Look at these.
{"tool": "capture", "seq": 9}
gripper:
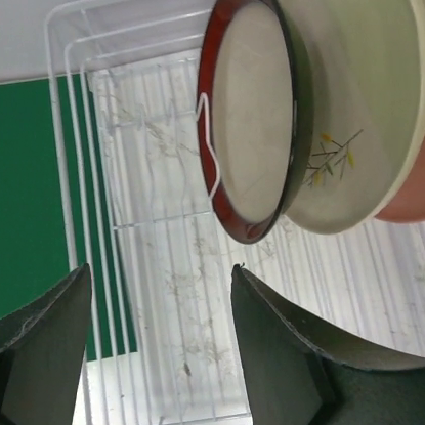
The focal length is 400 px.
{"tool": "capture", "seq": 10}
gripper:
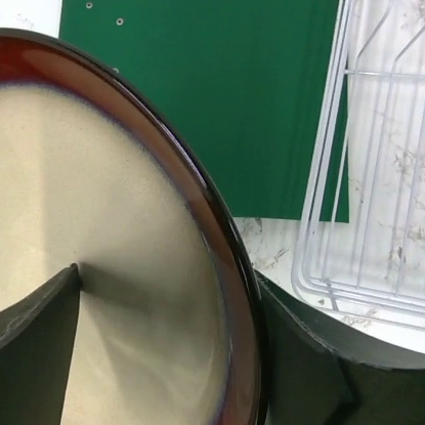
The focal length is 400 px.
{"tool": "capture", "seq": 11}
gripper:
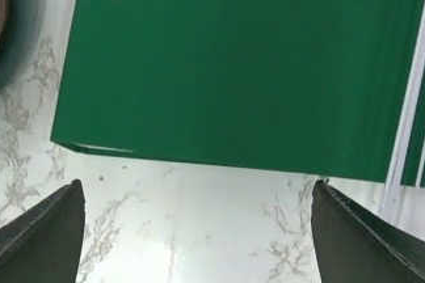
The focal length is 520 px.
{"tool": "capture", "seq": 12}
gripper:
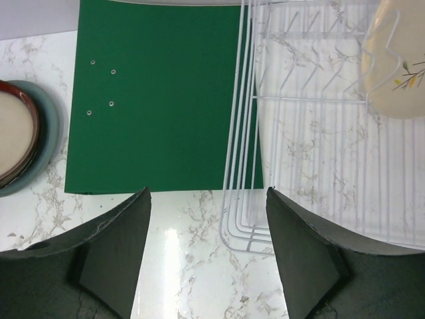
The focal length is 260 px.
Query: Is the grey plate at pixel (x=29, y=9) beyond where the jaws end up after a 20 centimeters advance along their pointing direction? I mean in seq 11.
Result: yes
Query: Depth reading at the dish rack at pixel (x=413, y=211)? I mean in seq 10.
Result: around 35.5 centimeters
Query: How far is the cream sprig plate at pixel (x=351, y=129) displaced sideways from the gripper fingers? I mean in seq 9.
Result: right 13.6 centimeters
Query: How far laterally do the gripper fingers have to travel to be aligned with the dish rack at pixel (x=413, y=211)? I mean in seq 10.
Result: right 22.5 centimeters
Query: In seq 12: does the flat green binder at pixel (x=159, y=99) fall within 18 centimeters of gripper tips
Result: no
